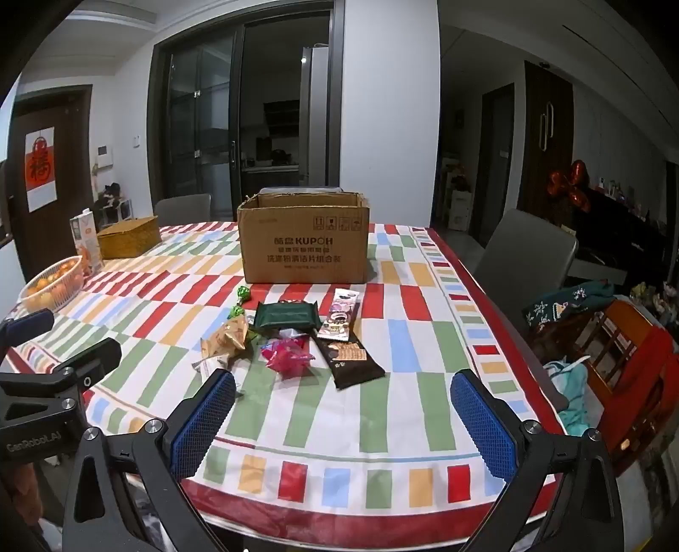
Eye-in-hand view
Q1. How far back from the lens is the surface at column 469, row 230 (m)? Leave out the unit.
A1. 3.43

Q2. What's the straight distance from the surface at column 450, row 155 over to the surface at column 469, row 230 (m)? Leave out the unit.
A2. 1.30

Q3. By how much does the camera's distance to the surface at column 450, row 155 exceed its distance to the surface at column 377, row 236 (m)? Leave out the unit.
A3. 2.75

